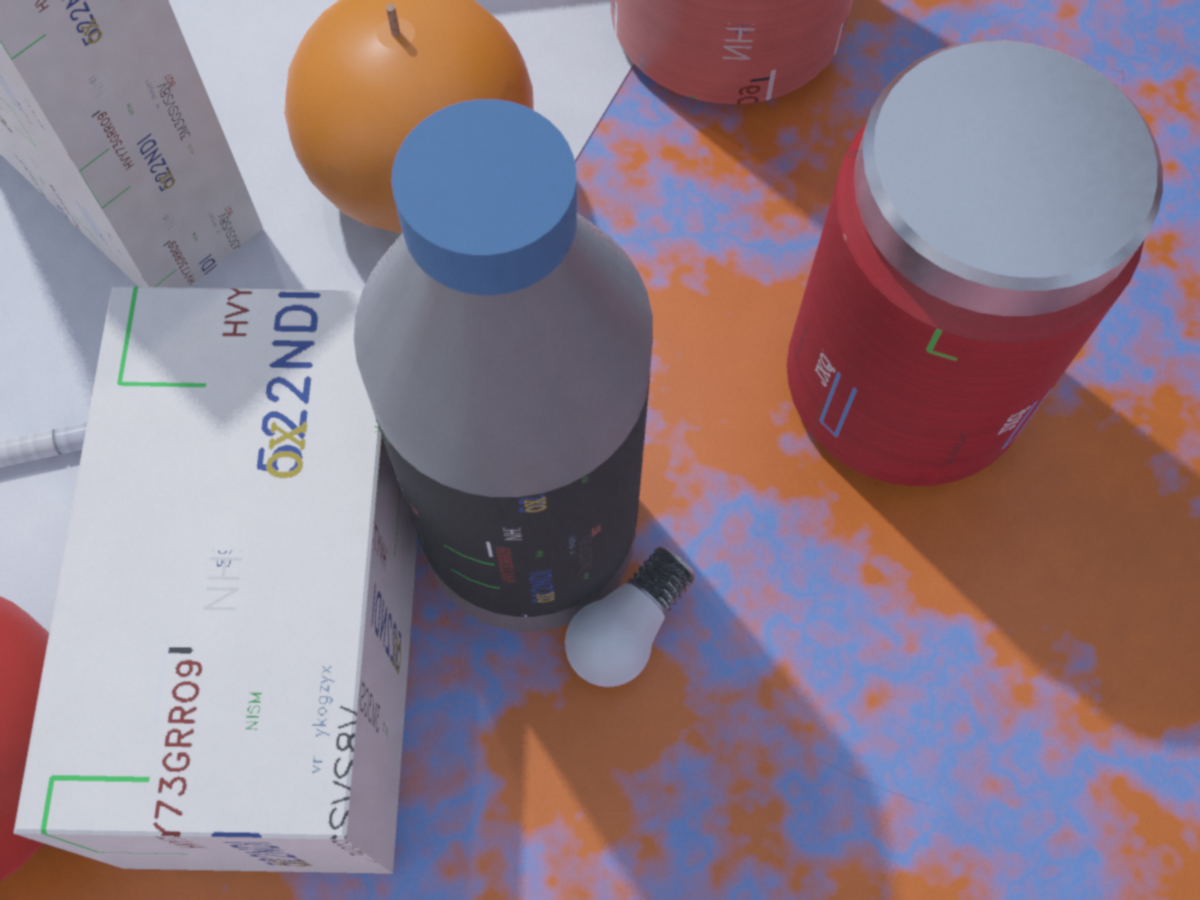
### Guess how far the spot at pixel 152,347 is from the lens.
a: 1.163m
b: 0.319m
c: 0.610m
b: 0.319m

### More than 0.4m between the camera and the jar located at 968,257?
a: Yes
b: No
b: No

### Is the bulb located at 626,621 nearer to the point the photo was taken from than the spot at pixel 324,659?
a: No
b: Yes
a: No

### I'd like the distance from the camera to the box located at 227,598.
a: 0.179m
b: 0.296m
b: 0.296m

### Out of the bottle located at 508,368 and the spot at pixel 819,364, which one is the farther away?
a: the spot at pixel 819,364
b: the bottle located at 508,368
a: the spot at pixel 819,364

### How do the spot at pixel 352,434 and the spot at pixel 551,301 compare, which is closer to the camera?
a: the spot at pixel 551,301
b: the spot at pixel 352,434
a: the spot at pixel 551,301

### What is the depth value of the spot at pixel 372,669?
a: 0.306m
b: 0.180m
a: 0.306m

